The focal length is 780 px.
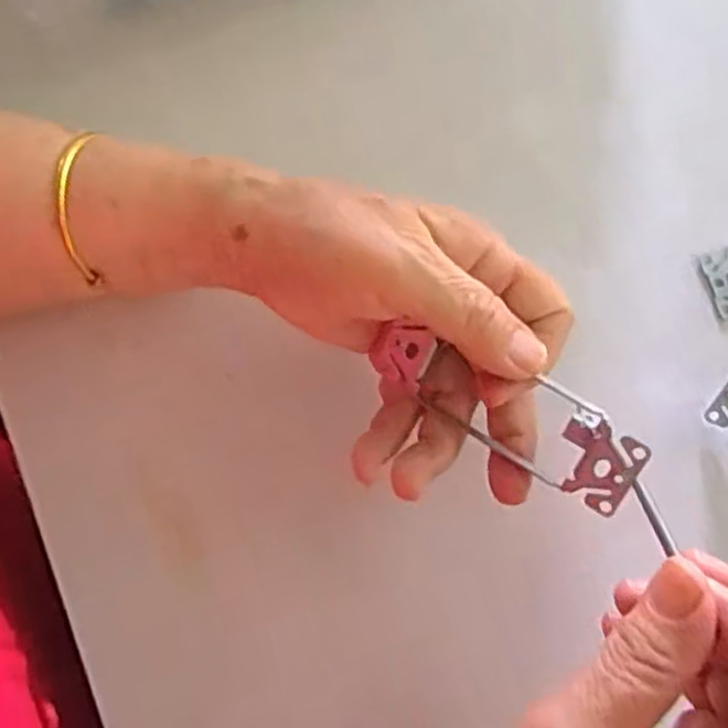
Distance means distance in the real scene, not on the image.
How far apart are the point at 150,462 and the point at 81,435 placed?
36mm

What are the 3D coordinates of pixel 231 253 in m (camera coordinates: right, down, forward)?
(-0.052, -0.046, 0.312)

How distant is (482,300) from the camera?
275 millimetres

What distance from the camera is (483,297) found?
0.906 feet

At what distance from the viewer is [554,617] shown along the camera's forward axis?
312mm

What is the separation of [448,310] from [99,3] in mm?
240

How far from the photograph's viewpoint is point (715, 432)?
1.178 feet

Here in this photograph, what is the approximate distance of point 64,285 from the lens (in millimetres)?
342

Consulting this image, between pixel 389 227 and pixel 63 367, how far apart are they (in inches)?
7.54

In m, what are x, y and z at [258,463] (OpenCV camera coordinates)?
(-0.048, 0.044, 0.372)

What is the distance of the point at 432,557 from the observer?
33.9 cm

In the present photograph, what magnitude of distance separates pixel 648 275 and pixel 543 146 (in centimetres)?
8.4

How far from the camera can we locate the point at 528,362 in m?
0.283

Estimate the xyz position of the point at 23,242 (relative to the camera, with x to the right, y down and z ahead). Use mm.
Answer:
(-141, -53, 328)

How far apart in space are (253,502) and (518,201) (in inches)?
7.63

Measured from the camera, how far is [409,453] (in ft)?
1.011

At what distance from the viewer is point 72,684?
1.260 feet
